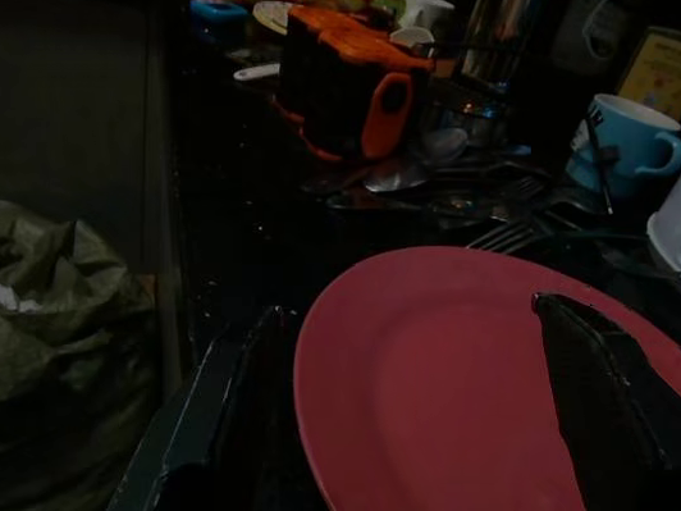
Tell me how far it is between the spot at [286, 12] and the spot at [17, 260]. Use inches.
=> ~24.3 inches
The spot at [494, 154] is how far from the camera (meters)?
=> 0.516 meters, roughly.
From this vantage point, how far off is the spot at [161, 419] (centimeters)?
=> The depth is 7.3 centimeters.
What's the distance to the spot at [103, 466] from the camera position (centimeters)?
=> Its depth is about 88.1 centimeters.
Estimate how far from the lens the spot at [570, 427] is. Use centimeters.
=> Depth: 9.1 centimeters.
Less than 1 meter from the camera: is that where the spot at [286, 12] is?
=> Yes
